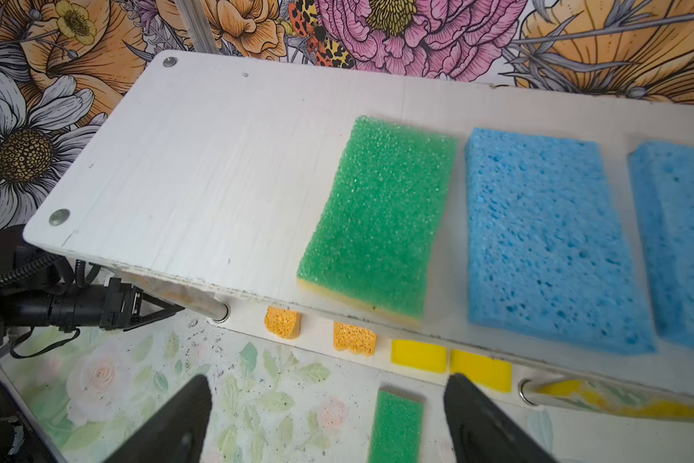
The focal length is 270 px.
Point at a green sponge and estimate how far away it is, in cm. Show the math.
Position in the image: (396, 435)
Edge pixels: (373, 426), (420, 433)
Apparent size = sqrt((420 - 373)^2 + (433 - 426)^2) = 48 px
Real size: about 6.9 cm
Depth = focal length * real size / apparent size = 270 * 6.9 / 48 = 38.8 cm
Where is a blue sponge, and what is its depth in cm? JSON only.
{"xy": [553, 287], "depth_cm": 13.7}
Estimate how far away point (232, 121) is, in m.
0.220
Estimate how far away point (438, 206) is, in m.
0.153
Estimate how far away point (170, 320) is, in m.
0.502
